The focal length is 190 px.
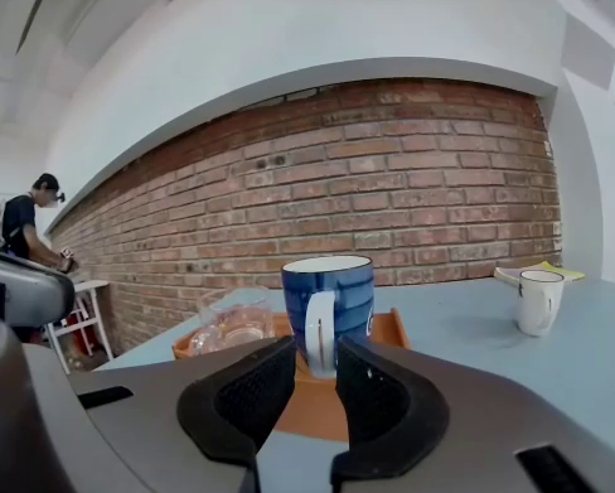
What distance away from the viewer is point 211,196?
68.2 cm

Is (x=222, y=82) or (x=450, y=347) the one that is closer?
(x=450, y=347)

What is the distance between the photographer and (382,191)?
539 mm

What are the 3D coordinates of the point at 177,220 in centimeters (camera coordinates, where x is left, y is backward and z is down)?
(56.9, -73.9, -11.6)

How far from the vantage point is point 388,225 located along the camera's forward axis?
1.772 feet

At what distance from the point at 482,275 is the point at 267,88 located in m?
0.90

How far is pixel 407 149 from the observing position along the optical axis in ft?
1.66

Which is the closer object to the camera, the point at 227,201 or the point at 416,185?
the point at 416,185

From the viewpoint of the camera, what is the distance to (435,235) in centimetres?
50.8

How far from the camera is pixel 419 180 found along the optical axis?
0.51 m

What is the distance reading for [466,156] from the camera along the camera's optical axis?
0.46 meters

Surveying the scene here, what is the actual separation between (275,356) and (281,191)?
1.906 feet

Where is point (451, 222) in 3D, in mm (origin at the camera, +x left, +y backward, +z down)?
(-434, -491, -73)

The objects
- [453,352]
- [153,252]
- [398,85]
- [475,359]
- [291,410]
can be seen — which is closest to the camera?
[291,410]

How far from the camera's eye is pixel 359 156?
544 millimetres

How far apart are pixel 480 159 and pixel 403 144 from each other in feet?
0.86

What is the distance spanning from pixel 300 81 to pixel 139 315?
142.2 cm

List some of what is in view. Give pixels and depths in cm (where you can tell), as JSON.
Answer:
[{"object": "blue cup", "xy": [327, 290], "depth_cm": 13.1}, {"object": "tray", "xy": [390, 330]}]
